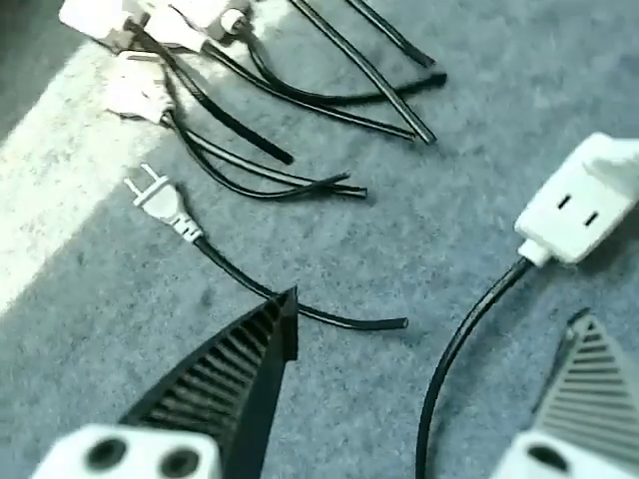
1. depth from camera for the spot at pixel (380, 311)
about 21.5 cm
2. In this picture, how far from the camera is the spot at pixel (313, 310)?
about 22.3 cm
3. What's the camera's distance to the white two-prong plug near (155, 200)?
about 24.2 cm
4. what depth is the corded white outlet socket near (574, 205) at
about 17.2 cm
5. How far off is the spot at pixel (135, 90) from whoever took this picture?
about 25.5 cm
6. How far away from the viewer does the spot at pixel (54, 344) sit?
about 27.5 cm
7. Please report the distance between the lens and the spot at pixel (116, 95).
about 25.9 cm
